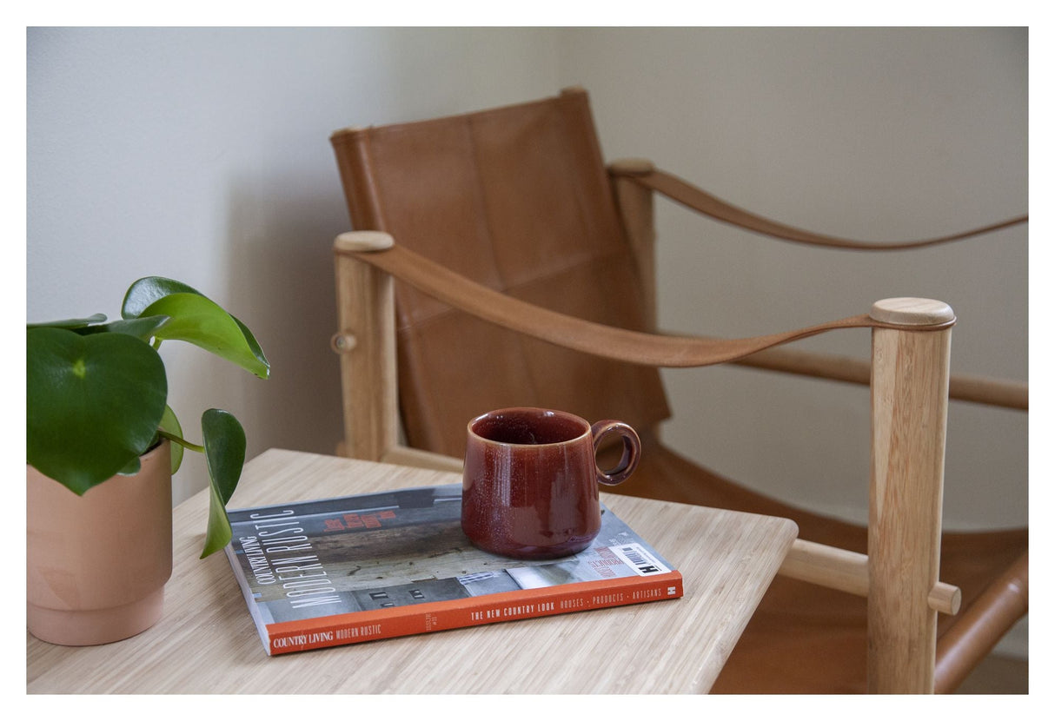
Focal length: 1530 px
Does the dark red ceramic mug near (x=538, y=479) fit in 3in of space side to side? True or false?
false

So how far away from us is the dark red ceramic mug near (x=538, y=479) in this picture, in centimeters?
103.9cm

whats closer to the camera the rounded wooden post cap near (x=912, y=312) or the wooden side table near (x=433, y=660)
the wooden side table

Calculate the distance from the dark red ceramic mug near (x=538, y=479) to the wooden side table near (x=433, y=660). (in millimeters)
148mm

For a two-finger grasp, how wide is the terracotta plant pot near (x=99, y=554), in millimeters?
92mm

